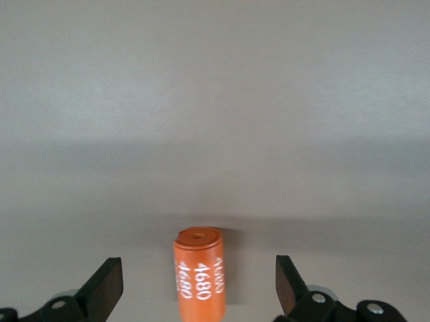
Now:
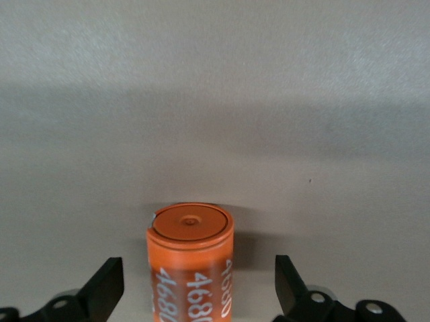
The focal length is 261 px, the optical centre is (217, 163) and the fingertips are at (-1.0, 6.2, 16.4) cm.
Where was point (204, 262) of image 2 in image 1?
[204, 257]
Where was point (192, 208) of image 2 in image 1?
[199, 230]
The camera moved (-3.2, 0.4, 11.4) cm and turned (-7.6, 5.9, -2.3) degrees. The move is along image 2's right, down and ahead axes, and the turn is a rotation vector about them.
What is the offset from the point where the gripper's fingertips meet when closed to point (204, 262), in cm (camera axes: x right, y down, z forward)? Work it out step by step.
Match in image 1: (204, 257)
Lens distortion: small
Corrected for the turn = (204, 257) rotated by (7.6, -5.9, 2.3) degrees = (175, 219)
Disparity in y = 219 - 262 = -43 px
Pixels from centre = 219 - 163 = 56 px
Depth = (focal length * move down - pixels from centre * move ahead) / disparity = (261 * 0.4 - 56 * 11.4) / (-43) = (104.4 - 638.4) / (-43) = -534 / (-43) = 12.4 cm
Right of the camera = (x - centre x) * depth / focal length = (204 - 217) * 12.4 / 261 = -0.6 cm
Down from the camera = (y - centre y) * depth / focal length = (262 - 163) * 12.4 / 261 = 4.7 cm
Offset = (right, down, depth) - fingertips = (-0.6, 4.7, 12.4) - (-1.0, 6.2, 16.4) = (0.4, -1.5, -4.0) cm
Between the fingers? no
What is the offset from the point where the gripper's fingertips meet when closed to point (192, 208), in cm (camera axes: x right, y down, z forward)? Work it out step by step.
Match in image 1: (199, 230)
Lens distortion: small, but the point shifts too little to triangulate reliably
Depth ~ 15.2 cm
Right of the camera = (x - centre x) * depth / focal length = (192 - 217) * 15.2 / 261 = -1.5 cm
Down from the camera = (y - centre y) * depth / focal length = (208 - 163) * 15.2 / 261 = 2.6 cm
Offset = (right, down, depth) - fingertips = (-1.5, 2.6, 15.2) - (-1.0, 6.2, 16.4) = (-0.5, -3.6, -1.2) cm
Between the fingers? no
